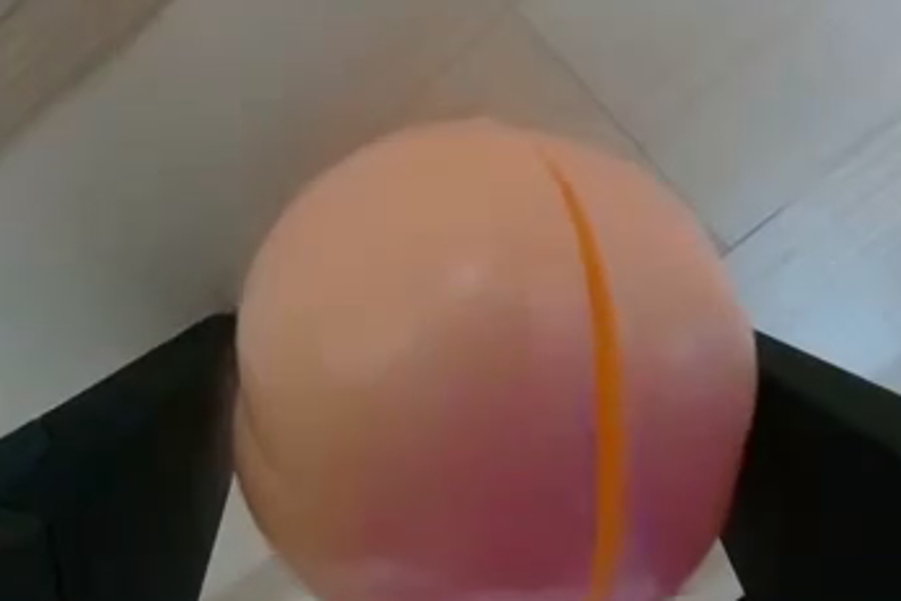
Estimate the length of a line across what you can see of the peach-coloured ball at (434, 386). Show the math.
Physical span ~ 5.1 cm
Endpoints: (243, 381), (752, 395)
Span in the image = sqrt((752 - 243)**2 + (395 - 381)**2) = 509 px
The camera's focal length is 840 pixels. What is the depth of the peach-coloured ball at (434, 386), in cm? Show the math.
Distance from the camera = focal length * physical span / span in the image = 840 * 5.1 / 509 = 8.4 cm
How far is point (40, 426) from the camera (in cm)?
7.4
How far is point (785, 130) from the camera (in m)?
0.101
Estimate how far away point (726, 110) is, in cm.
10.0
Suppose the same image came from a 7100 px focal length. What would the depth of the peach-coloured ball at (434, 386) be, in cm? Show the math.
Distance from the camera = focal length * physical span / span in the image = 7100 * 5.1 / 509 = 71.1 cm
